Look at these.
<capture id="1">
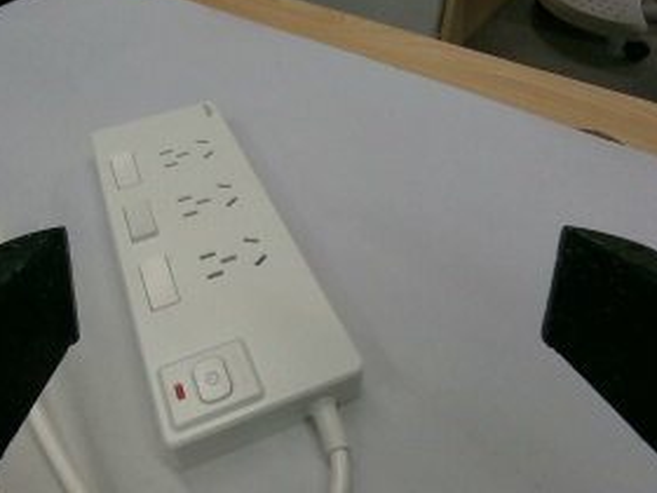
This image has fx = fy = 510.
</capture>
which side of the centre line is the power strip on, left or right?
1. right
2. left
2
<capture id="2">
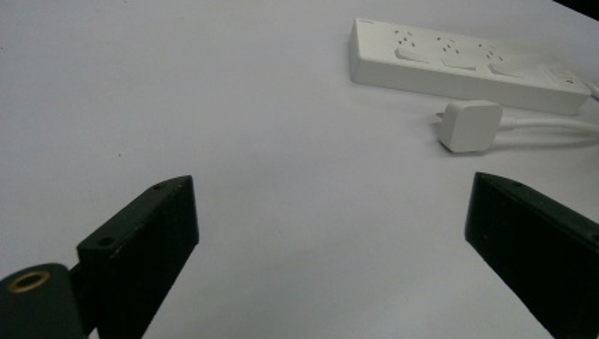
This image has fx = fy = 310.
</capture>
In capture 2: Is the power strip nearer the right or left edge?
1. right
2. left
1
